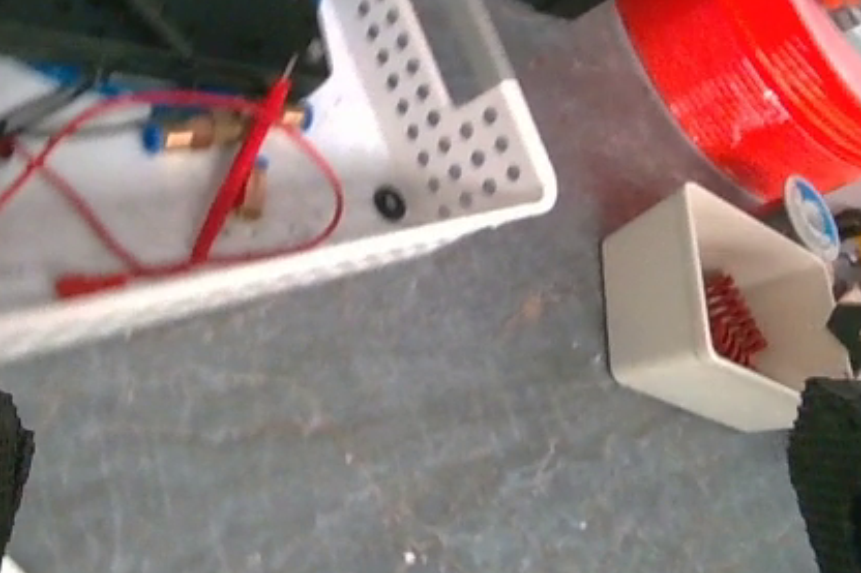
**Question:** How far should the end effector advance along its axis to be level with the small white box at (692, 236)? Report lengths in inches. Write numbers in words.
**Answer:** thirteen inches

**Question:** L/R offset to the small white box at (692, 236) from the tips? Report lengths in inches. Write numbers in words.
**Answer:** right six inches

